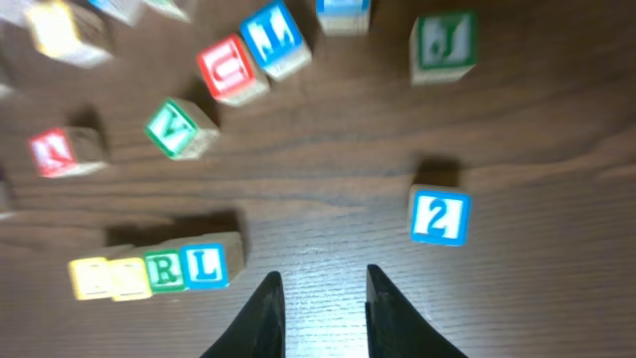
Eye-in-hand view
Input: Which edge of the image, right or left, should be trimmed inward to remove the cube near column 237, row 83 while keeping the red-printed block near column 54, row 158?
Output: right
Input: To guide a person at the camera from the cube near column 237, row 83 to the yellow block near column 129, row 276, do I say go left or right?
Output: left
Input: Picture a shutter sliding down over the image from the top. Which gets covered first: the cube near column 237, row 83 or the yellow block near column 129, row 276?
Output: the cube
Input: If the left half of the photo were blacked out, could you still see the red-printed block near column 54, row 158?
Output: no
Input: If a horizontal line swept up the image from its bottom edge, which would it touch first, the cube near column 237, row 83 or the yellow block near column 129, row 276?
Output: the yellow block
